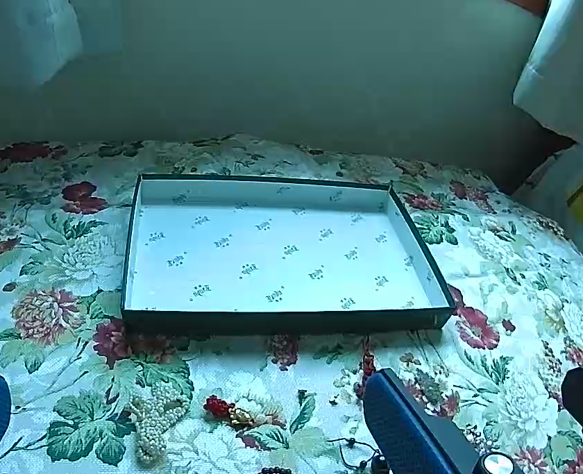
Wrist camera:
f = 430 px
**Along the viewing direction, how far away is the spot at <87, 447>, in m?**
About 0.270 m

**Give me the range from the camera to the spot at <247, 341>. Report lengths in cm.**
About 38.5 cm

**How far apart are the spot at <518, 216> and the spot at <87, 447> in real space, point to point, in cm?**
About 72.7 cm

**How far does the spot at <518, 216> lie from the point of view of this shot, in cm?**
About 68.8 cm

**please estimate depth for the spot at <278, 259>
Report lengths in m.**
About 0.475 m

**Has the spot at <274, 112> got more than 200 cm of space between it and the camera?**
Nope

